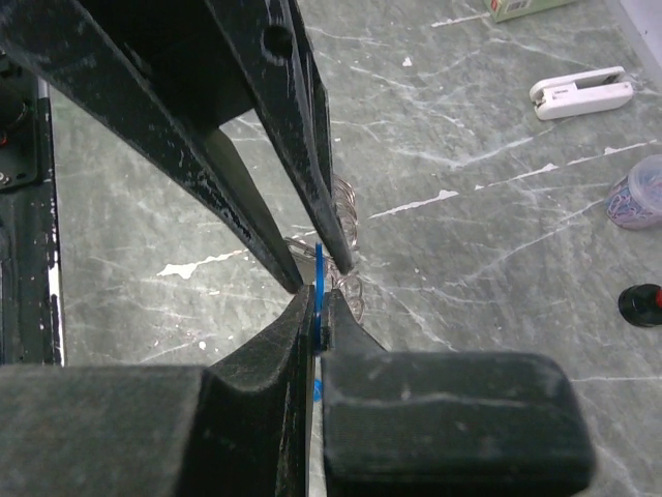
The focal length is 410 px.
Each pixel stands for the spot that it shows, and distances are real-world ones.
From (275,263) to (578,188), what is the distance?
0.416m

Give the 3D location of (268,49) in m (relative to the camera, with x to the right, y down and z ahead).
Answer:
(-0.019, -0.052, 0.107)

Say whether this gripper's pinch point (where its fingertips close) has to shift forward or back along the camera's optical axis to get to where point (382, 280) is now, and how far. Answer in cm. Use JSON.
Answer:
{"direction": "forward", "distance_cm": 26.6}

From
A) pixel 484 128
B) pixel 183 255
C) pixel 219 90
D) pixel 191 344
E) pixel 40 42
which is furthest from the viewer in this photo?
pixel 484 128

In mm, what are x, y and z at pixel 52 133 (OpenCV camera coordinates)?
(-342, -134, 480)

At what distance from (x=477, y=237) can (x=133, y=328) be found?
0.364m

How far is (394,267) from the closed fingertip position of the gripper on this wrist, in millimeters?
276

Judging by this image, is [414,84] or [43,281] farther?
[414,84]

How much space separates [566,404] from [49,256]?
0.518 m

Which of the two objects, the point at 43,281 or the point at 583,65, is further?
the point at 583,65

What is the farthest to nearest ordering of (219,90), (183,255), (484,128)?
(484,128) → (183,255) → (219,90)

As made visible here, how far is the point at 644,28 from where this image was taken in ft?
1.655

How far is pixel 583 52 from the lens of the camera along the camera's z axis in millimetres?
490

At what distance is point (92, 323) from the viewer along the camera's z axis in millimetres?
410

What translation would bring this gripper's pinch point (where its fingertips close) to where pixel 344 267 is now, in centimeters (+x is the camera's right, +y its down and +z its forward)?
(0.5, -0.9, -0.1)

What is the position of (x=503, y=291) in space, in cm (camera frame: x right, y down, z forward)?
(16.6, 4.6, 40.9)

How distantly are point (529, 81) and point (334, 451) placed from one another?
54.7 centimetres

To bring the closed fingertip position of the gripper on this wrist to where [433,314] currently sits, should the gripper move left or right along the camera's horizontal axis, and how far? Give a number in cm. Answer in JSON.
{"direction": "right", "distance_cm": 9.8}

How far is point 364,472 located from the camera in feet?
0.093

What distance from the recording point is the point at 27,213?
0.446 metres

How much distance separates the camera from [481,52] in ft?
1.623

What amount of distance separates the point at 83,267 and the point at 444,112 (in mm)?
434

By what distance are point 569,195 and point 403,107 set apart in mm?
207

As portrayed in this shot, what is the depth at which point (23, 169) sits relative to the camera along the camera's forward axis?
0.456 metres

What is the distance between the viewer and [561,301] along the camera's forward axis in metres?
0.404

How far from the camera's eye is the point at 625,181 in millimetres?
402
